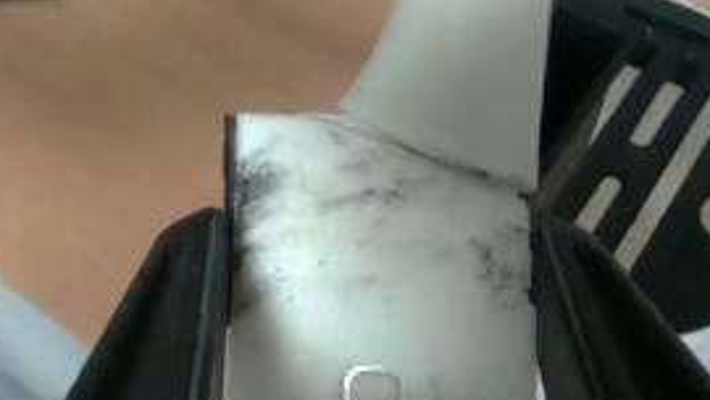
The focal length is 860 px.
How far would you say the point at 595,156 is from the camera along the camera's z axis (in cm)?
29.6

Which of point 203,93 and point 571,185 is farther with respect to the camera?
point 203,93

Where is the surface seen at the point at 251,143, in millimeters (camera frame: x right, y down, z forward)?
(-17, -9, 142)

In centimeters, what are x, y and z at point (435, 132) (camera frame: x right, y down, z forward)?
(1.3, -1.1, 14.2)

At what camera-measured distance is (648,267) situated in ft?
0.881

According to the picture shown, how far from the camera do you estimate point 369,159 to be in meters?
0.142

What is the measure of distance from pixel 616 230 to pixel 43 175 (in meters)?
0.405

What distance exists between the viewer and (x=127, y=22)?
652mm

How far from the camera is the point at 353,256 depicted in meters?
0.136

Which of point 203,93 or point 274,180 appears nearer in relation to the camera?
point 274,180

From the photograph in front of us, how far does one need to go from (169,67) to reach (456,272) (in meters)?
0.518

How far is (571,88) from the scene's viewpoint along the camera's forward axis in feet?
1.029

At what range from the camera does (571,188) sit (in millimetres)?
287

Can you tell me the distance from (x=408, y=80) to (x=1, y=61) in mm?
563

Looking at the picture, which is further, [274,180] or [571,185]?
[571,185]

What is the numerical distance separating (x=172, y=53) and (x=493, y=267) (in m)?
0.528

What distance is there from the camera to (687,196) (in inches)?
11.21
